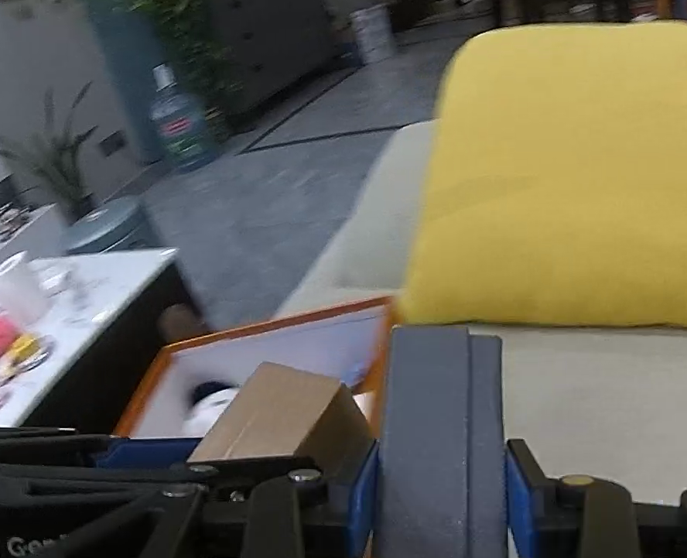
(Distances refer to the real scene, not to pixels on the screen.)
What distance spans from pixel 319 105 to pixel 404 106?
665 mm

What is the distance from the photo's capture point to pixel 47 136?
2.349 m

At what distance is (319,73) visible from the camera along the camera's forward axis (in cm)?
386.2

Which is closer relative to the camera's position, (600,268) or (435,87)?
(600,268)

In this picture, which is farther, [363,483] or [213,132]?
[213,132]

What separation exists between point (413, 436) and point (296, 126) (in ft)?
9.708

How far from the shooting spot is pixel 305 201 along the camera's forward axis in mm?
2109

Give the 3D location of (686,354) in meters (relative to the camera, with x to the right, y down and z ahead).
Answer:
(0.304, 0.065, 0.450)

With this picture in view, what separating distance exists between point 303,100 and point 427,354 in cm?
342.9

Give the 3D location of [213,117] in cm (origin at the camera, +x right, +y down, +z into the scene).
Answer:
(-71.4, -85.7, 296.8)

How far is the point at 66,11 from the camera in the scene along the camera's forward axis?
233.8 cm

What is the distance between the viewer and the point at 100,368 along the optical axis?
0.860m

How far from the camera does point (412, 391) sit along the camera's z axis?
0.425 feet

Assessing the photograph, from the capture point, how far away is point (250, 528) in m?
0.080

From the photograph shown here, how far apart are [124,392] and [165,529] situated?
34.92 inches

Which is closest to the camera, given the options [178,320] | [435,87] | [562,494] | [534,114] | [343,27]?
[562,494]

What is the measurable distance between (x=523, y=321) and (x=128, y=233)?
1066 millimetres

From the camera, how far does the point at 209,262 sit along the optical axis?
77.42 inches

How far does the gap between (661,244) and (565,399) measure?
0.545ft

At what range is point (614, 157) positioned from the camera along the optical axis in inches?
20.32

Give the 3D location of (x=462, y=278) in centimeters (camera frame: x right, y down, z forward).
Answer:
(11.7, -0.1, 56.6)

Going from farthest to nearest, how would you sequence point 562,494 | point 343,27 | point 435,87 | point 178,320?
point 343,27 > point 435,87 > point 178,320 > point 562,494

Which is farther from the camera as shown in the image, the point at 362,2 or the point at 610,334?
the point at 362,2
